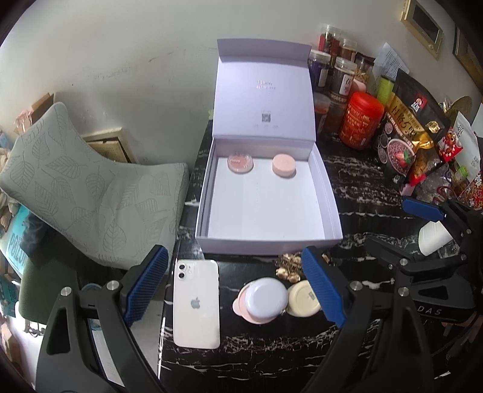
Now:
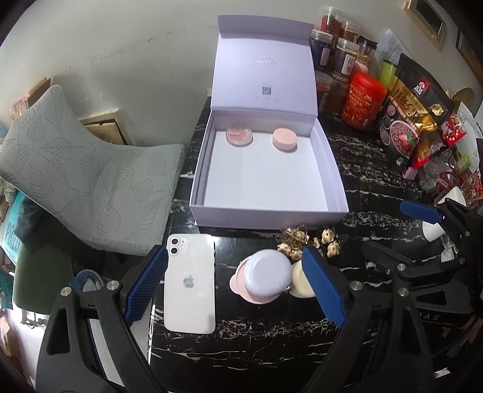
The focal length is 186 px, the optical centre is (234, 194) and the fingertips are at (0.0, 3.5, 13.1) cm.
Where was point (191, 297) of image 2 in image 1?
[197, 317]
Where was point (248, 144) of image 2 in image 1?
[249, 171]
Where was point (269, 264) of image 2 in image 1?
[267, 291]
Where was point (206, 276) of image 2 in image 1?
[212, 298]
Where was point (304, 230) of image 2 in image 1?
[300, 256]
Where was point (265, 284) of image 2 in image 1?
[264, 308]
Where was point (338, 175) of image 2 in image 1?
[334, 201]
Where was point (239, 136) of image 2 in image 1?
[240, 164]
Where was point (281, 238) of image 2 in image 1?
[279, 264]
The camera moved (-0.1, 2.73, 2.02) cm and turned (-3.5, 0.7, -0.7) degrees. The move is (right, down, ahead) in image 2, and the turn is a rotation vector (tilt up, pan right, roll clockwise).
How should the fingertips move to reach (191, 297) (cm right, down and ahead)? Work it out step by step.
Match in image 1: (197, 317)
Lens distortion: too large to triangulate
Depth: about 20.8 cm
Right of the camera: about -5.6 cm
Down from the camera: about 13.2 cm
Offset = (right, down, depth) - fingertips = (-5.6, 13.2, 20.8) - (0.0, 3.5, 13.1) = (-5.6, 9.7, 7.7) cm
Is that point where the fingertips would close? no
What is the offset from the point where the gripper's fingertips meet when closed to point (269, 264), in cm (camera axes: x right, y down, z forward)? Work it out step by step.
Match in image 1: (267, 291)
Lens distortion: too large to triangulate
Depth: about 16.3 cm
Right of the camera: about 3.3 cm
Down from the camera: about 6.5 cm
Offset = (right, down, depth) - fingertips = (3.3, 6.5, 16.3) - (0.0, 3.5, 13.1) = (3.3, 3.0, 3.2) cm
Is that point where the fingertips would close? no
